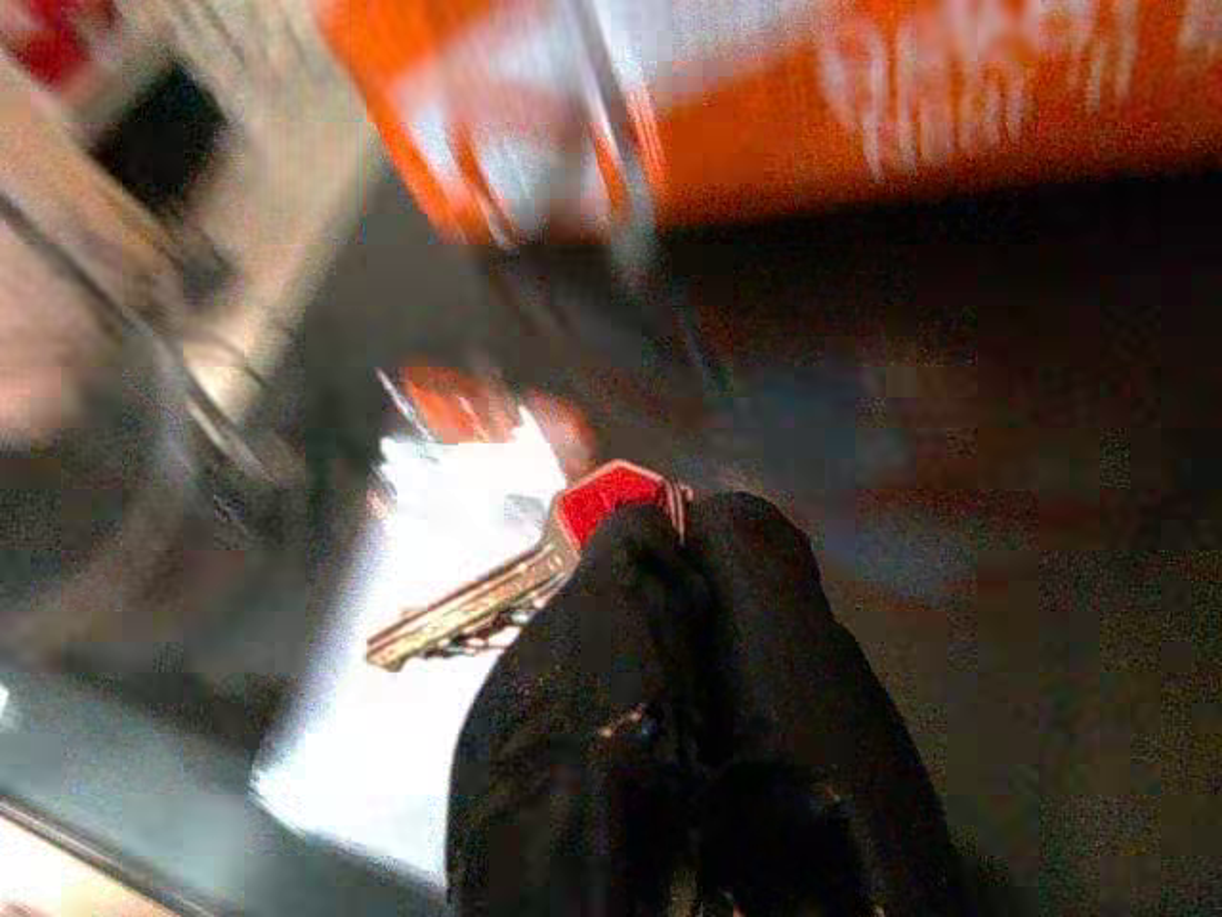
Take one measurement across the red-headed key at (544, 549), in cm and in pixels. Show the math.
Physical size ≈ 5.2 cm
Endpoints: (368, 641), (672, 484)
Size in pixels = √((672 - 368)² + (641 - 484)²) = 342 px
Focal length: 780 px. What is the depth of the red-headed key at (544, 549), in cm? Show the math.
Distance = focal length × physical size / size in pixels = 780 × 5.2 / 342 = 11.9 cm
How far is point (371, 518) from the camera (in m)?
0.199
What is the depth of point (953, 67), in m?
0.156
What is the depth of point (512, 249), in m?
0.242
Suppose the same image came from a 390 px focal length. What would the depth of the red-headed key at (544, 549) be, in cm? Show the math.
Distance = focal length × physical size / size in pixels = 390 × 5.2 / 342 = 5.9 cm
